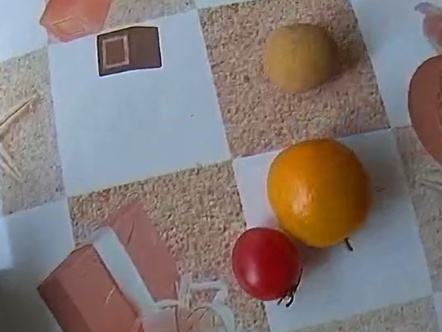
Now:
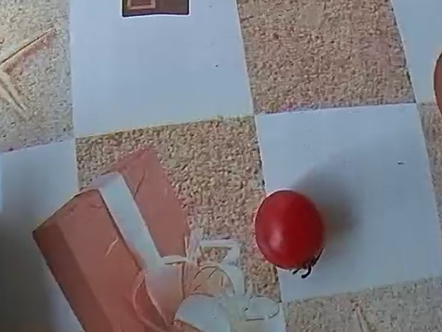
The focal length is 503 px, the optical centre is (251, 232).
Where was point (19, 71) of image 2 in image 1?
[10, 138]
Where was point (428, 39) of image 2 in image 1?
[400, 61]
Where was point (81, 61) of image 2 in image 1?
[65, 123]
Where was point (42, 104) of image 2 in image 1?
[33, 167]
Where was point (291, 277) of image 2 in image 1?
[276, 309]
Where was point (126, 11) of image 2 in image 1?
[102, 70]
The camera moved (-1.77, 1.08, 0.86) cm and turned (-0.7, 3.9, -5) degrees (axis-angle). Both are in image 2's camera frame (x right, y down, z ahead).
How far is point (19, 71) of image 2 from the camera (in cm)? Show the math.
In image 1: (10, 138)
Lens distortion: too large to triangulate
Depth by eye ≈ 15.9 cm
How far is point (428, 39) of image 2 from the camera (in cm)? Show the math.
In image 1: (400, 61)
Lens distortion: too large to triangulate
Depth by eye ≈ 17.8 cm
